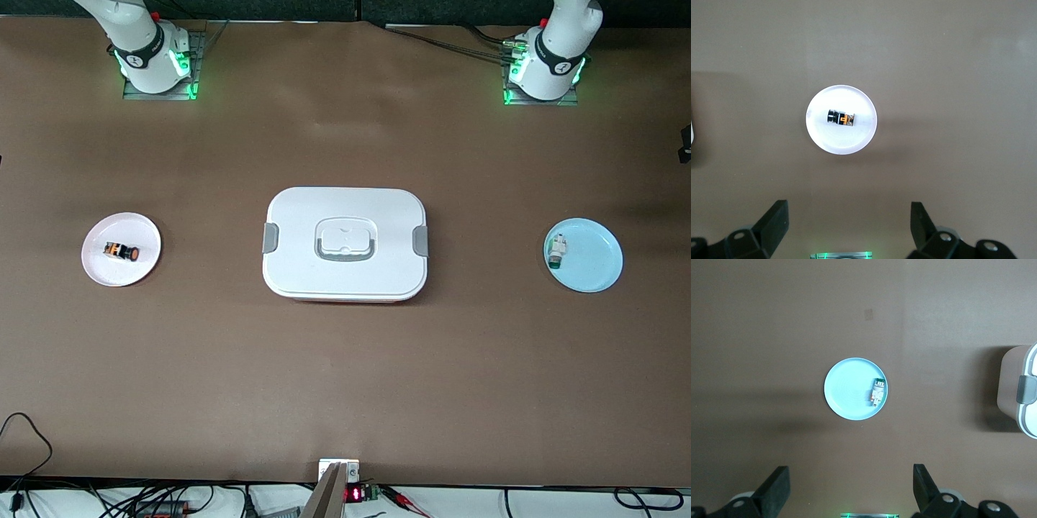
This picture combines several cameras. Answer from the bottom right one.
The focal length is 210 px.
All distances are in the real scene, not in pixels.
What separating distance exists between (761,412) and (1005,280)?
795mm

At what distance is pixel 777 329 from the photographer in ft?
1.978

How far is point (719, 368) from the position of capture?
24.74 inches

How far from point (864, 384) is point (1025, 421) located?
0.406 m

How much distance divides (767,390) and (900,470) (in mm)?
486

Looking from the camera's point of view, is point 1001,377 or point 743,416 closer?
point 1001,377

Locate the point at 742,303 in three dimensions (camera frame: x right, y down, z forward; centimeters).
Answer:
(-35.2, -25.0, 59.3)

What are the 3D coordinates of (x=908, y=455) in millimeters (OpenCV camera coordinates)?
(135, 207, 660)

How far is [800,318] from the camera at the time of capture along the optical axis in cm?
59.5

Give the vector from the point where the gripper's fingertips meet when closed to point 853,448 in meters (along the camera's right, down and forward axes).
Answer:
(-0.027, 0.121, 0.497)

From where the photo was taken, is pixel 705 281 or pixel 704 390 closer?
pixel 705 281

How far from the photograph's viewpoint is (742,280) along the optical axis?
22.89 inches

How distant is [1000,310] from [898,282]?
0.951 feet

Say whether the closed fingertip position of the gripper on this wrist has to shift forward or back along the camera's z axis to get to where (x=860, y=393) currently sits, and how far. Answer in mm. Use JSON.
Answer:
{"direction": "forward", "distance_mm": 462}

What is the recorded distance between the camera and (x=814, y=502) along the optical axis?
0.702 meters

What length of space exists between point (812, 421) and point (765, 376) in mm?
196

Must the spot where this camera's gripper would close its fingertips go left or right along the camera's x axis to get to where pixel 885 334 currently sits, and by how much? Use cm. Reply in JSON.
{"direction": "right", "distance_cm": 6.7}

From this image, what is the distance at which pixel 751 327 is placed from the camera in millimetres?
604

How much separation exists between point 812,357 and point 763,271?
269 millimetres

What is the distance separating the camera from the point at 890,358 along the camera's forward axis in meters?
0.607

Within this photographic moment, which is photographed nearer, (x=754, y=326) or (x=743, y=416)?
(x=754, y=326)

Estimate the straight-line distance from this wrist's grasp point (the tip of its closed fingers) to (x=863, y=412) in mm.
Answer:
469

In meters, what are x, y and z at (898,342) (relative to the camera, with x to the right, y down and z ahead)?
(0.092, -0.137, 0.599)

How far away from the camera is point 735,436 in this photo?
2.188ft

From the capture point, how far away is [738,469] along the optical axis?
0.689 metres
